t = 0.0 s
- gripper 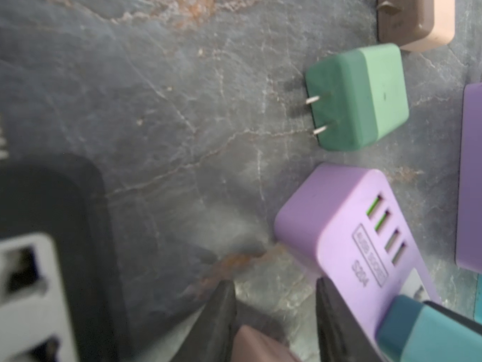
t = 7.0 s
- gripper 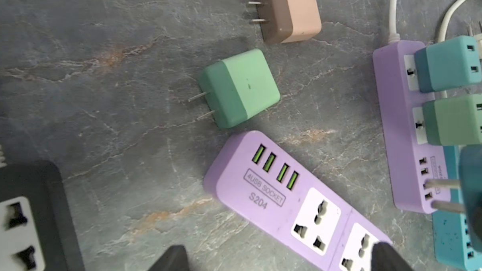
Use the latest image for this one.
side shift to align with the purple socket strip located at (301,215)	Right 20mm
